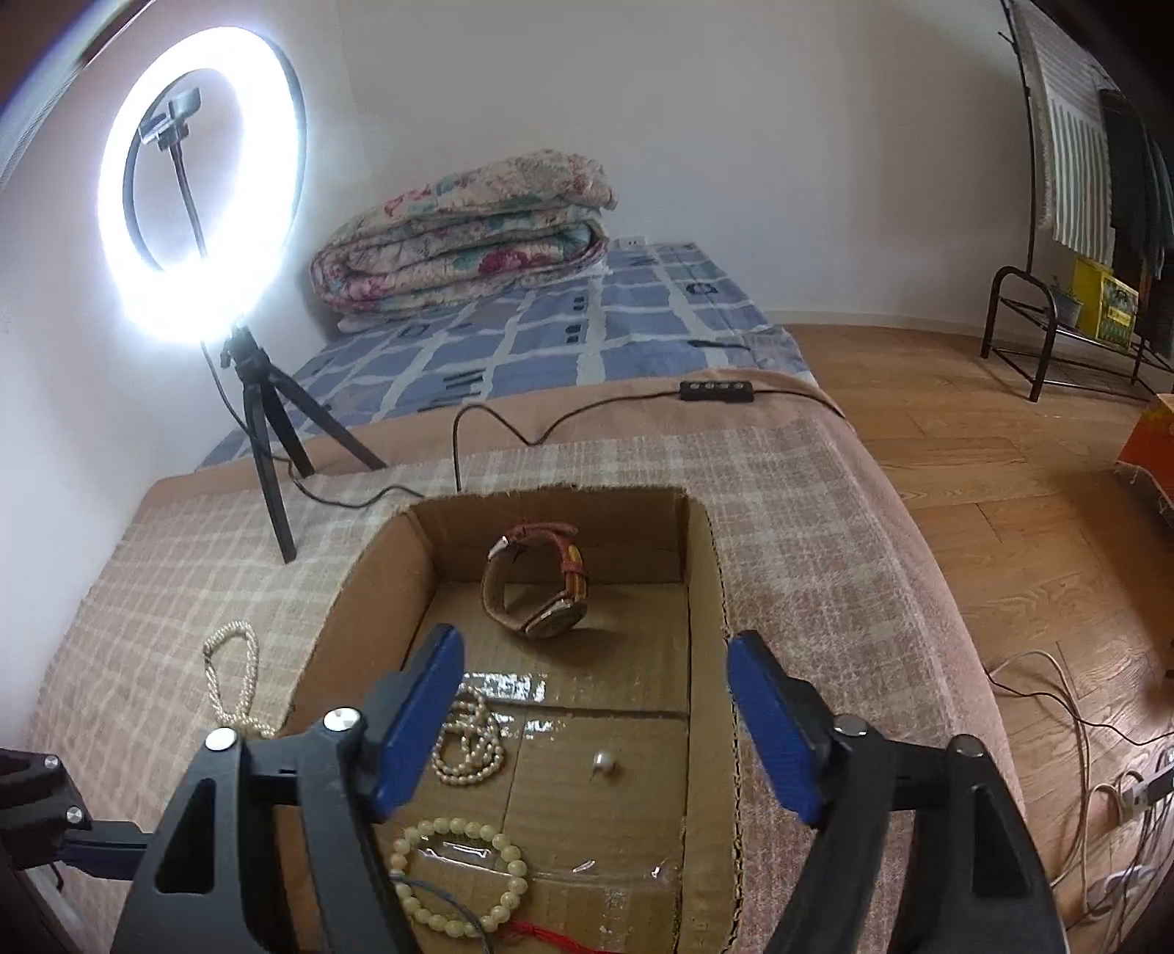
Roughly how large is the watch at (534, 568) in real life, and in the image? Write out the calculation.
Actual span ~ 5.8 cm
Endpoints: (534, 523), (534, 638)
Span in pixels = 638 - 523 = 115 px
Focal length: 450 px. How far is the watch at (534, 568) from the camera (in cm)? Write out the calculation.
Depth = focal length * actual span / span in pixels = 450 * 5.8 / 115 = 22.7 cm
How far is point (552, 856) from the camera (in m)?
0.145
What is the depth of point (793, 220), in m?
1.145
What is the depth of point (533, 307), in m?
0.807
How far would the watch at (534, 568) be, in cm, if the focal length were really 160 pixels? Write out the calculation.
Depth = focal length * actual span / span in pixels = 160 * 5.8 / 115 = 8.1 cm
